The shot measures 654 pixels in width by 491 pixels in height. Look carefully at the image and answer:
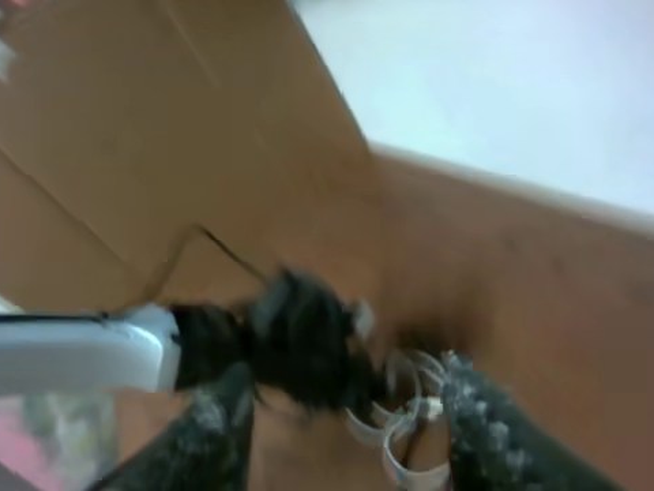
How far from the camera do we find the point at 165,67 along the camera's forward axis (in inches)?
33.31

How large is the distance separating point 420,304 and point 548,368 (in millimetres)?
211

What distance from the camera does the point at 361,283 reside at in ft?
2.578

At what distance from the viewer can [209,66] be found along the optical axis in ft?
2.887

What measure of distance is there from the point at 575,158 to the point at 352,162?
0.599m

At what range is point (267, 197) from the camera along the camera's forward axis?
1045mm

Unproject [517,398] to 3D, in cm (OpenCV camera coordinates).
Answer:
(22.1, 17.8, 50.7)

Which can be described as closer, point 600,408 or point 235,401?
point 235,401

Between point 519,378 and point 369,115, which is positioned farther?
point 369,115

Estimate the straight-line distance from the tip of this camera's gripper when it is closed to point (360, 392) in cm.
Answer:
43.9

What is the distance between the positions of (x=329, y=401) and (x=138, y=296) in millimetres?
667

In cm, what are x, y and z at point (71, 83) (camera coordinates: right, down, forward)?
(-45.4, -28.7, 79.0)

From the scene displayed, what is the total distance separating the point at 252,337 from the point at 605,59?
0.472 meters

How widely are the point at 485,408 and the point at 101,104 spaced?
0.917 metres

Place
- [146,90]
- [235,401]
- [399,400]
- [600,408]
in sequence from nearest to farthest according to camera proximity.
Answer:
[235,401] < [600,408] < [399,400] < [146,90]

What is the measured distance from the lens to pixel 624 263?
56.1 cm

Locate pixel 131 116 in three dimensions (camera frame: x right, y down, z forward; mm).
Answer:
(-374, -247, 851)

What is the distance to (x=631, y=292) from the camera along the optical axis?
1.735 ft

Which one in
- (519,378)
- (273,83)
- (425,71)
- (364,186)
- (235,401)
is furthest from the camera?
(364,186)

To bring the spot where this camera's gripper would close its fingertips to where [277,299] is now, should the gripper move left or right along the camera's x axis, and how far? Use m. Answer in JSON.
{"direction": "left", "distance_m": 0.051}

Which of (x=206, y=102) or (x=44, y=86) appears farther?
(x=206, y=102)

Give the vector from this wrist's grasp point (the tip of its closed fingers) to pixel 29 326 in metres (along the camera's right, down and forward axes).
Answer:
(-0.220, 0.025, 0.233)

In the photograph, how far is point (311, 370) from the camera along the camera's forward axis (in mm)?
462

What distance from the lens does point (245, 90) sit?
36.60 inches

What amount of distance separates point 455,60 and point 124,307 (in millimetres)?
837

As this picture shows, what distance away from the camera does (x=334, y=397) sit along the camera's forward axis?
1.601ft

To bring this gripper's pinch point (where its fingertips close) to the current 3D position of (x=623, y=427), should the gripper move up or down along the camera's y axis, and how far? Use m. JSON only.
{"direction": "down", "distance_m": 0.149}
